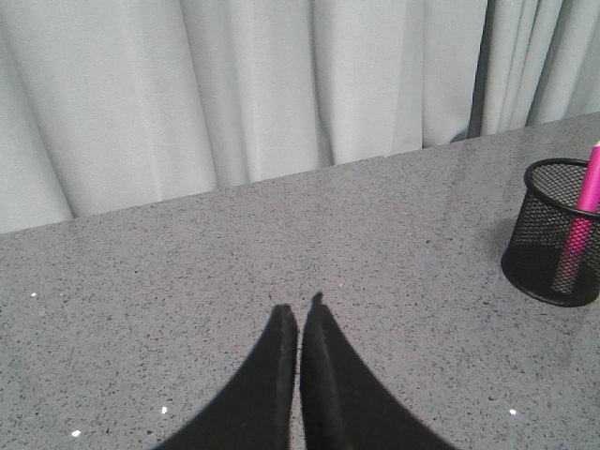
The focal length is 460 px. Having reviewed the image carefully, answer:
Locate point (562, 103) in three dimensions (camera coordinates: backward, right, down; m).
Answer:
(-0.691, 0.389, -0.152)

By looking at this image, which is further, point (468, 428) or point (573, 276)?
point (573, 276)

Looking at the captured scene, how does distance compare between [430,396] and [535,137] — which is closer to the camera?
[430,396]

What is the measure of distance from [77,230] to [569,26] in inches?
26.21

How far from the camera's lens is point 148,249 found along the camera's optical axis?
0.458 m

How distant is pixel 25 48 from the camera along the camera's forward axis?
17.05 inches

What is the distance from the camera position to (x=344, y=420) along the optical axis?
0.067 m

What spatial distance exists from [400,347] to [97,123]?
36.7 cm

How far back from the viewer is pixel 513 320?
380mm

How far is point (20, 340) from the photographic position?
1.207ft

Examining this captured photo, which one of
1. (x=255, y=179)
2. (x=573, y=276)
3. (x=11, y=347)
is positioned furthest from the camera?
(x=255, y=179)

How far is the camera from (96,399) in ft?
1.069

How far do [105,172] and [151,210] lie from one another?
0.065 metres

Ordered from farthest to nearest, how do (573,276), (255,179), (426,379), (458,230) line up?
(255,179), (458,230), (573,276), (426,379)

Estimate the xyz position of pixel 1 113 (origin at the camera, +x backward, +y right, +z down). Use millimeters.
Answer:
(-422, -270, -84)

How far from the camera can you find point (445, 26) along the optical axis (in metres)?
0.574

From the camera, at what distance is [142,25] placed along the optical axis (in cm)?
41.0

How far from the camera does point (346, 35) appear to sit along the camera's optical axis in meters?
0.513

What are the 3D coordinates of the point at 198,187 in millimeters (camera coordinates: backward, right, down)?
(-538, -119, -23)

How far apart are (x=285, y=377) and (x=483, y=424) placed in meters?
0.284

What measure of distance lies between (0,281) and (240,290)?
21.8 centimetres

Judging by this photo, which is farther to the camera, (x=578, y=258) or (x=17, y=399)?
(x=578, y=258)

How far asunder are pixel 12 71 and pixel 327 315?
1.455ft
